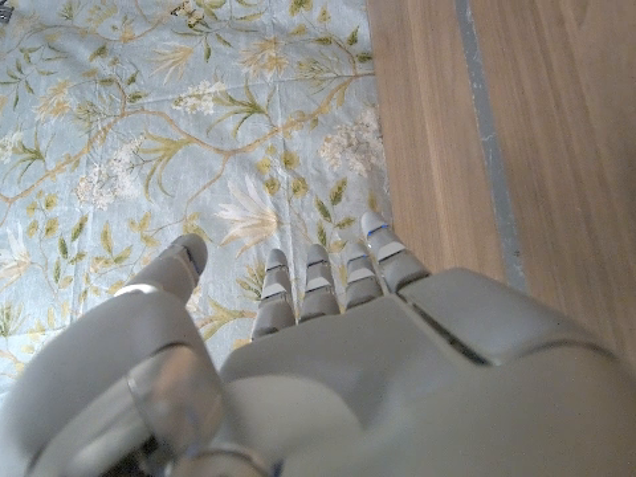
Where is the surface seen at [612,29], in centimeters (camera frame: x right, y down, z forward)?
(12.7, -8.4, 15.5)

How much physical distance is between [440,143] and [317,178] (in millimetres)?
206

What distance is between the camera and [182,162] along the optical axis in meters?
0.475

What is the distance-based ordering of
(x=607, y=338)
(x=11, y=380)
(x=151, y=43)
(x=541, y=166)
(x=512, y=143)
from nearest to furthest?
(x=607, y=338) → (x=541, y=166) → (x=512, y=143) → (x=11, y=380) → (x=151, y=43)

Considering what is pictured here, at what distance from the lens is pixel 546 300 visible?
0.203 meters

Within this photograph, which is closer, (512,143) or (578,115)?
(578,115)

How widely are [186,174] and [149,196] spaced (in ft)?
0.230

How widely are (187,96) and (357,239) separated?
393mm

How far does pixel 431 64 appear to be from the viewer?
32.8 cm

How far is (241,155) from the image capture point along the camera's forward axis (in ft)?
1.596

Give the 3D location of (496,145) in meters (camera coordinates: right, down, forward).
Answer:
(0.126, -0.062, 0.239)

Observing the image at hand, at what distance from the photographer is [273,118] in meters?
0.512

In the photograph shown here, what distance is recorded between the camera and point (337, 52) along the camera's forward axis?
56.4 cm

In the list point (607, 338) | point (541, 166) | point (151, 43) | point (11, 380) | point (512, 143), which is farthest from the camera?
point (151, 43)

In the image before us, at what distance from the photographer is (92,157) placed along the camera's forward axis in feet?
1.578

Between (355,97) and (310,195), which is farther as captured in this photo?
(355,97)

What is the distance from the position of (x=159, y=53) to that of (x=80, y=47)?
205 millimetres

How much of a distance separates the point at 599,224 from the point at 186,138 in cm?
51.4

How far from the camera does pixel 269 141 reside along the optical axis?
49.8 centimetres

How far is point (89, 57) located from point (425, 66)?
67.1 centimetres

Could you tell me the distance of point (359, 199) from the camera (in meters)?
0.488

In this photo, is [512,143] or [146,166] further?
[146,166]

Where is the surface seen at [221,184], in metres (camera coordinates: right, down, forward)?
(-0.159, -0.081, 0.466)
